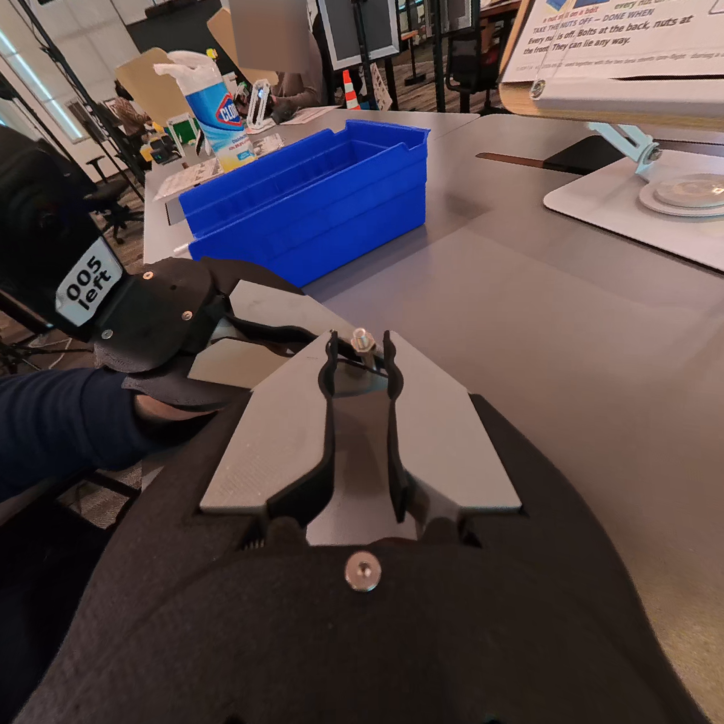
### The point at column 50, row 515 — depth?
Around 0.387 meters.

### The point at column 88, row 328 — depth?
Around 0.163 meters.

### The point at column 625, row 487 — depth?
Around 0.164 meters.

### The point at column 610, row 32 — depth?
Around 0.224 meters.

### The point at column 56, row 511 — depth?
Around 0.398 meters.

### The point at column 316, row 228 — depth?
Around 0.336 meters.

